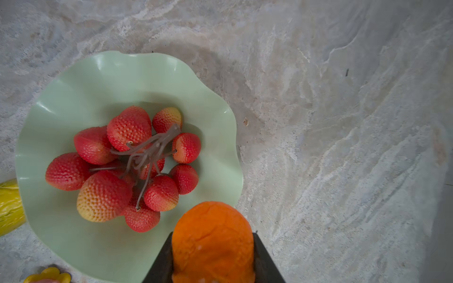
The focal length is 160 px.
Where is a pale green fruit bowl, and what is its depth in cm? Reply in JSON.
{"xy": [114, 81], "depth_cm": 17.1}
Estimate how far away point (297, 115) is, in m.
0.239
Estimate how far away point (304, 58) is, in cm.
23.7
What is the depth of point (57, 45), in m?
0.212
